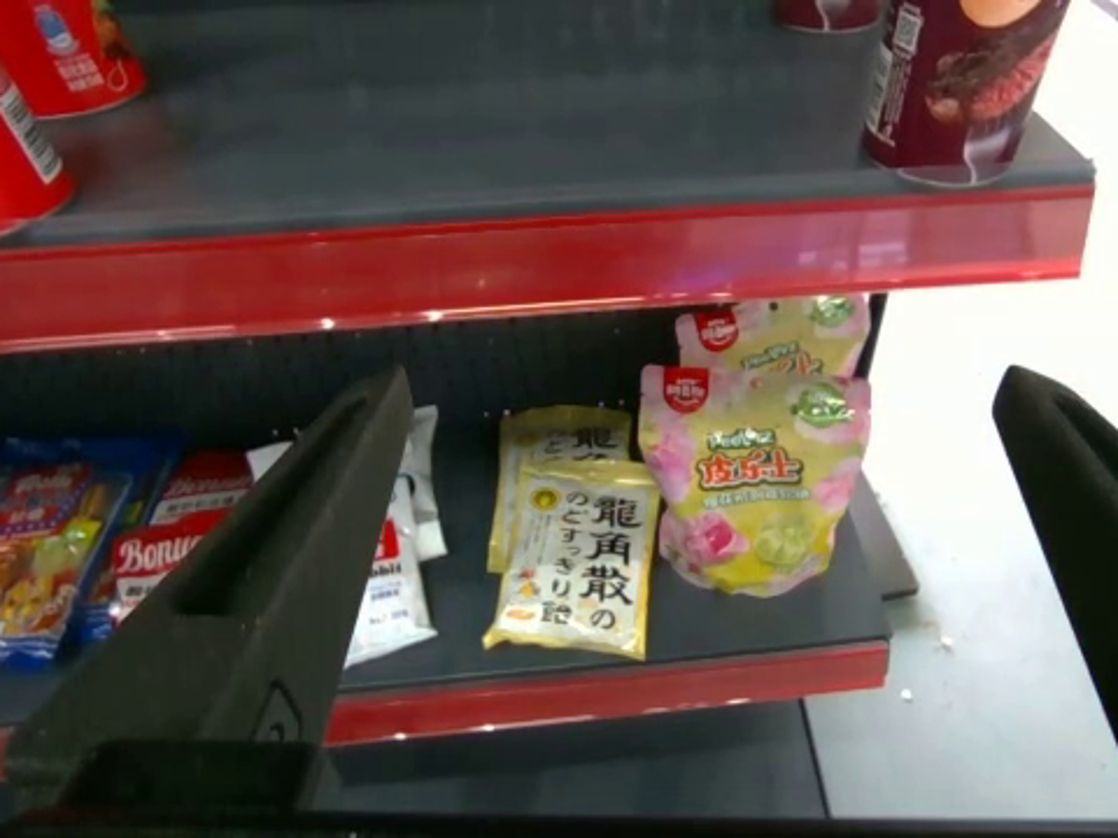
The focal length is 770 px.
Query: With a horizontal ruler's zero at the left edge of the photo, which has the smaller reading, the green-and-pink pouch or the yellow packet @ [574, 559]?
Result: the yellow packet
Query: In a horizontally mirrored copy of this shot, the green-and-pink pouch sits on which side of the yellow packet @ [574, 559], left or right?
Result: left
